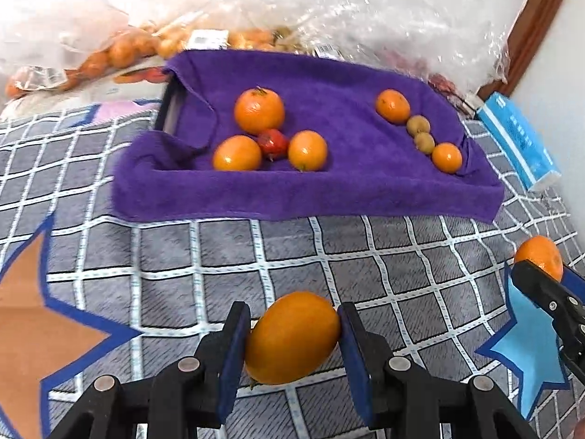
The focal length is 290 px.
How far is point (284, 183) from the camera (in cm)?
18.2
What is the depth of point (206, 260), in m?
0.18
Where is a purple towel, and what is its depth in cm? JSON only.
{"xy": [345, 188], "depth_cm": 19.5}
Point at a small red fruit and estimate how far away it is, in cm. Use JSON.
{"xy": [273, 142], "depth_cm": 21.5}
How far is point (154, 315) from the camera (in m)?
0.15
